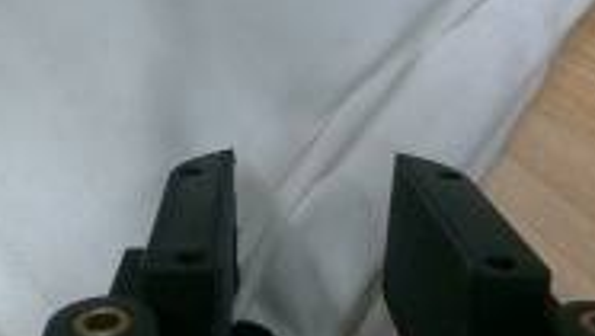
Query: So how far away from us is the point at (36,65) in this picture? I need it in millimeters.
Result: 123 millimeters
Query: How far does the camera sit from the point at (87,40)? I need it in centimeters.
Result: 12.9 centimeters
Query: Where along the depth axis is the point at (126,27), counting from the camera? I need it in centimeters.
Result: 12.9 centimeters
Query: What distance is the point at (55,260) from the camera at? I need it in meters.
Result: 0.098 meters
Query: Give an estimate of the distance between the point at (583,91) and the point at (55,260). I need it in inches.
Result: 4.1 inches
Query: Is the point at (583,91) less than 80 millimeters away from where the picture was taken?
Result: No
